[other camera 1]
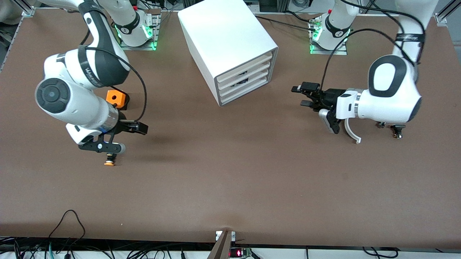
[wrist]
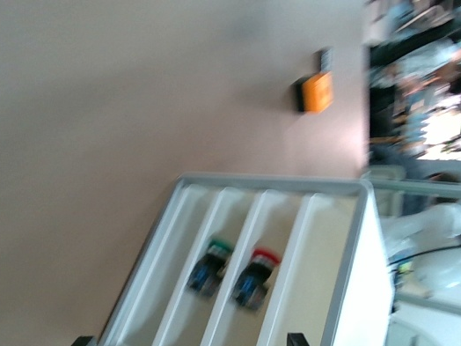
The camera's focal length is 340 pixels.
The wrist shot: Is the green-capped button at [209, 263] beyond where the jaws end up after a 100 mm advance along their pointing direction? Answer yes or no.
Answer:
yes
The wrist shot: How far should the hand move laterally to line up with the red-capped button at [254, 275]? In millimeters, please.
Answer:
60 mm right
